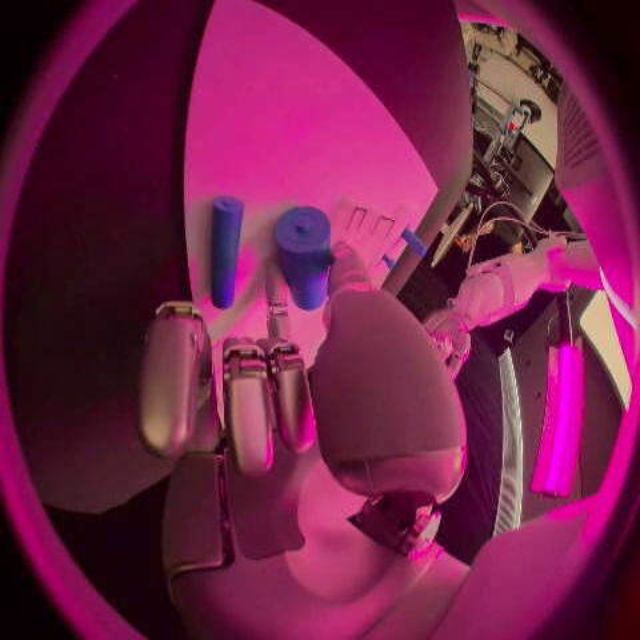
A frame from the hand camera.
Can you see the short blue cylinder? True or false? True
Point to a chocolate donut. Not in this picture
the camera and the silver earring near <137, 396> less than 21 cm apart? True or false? No silver earring visible
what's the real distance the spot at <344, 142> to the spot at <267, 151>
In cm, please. Roughly 5.4 cm
